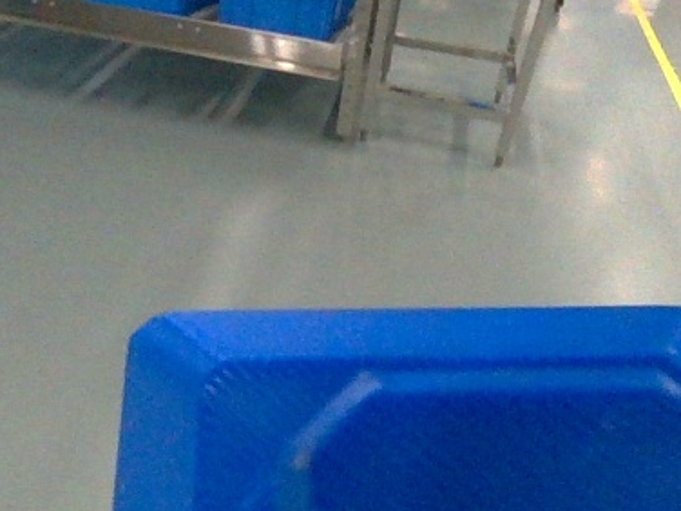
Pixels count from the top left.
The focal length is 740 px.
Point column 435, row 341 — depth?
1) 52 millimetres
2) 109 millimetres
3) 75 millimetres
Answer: 3
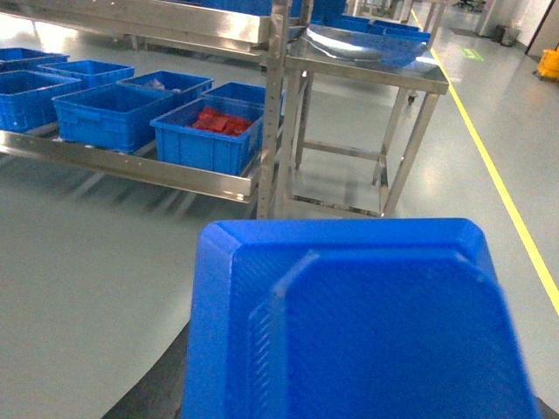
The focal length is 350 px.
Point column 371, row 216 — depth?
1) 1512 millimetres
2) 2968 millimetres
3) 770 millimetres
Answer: 1
